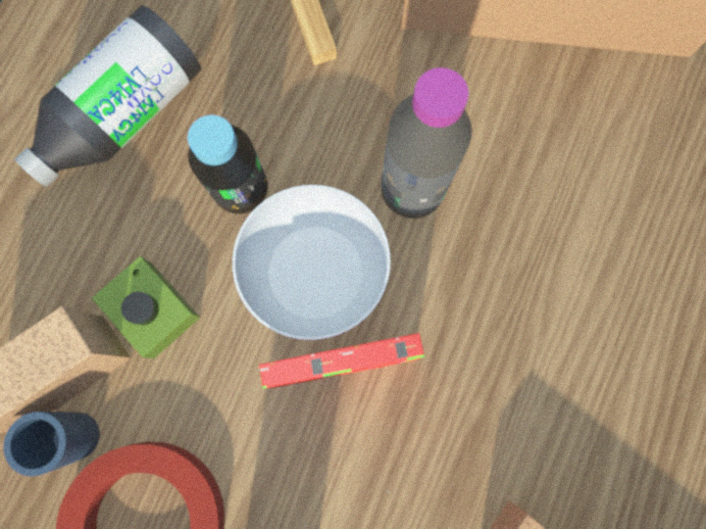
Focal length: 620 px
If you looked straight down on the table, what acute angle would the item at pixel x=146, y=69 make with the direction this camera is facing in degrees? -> 43
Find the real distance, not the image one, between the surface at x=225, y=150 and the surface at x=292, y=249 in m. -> 0.114
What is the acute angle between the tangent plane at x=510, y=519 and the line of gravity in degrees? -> 0
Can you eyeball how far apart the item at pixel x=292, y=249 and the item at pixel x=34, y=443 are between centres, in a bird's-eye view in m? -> 0.221
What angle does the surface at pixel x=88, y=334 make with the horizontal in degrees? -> 90
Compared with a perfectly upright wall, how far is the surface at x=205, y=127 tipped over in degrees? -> 90
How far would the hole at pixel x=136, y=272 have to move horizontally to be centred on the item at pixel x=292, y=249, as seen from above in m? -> 0.134
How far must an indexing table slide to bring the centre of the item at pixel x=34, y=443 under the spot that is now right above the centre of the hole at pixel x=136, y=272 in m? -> 0.131
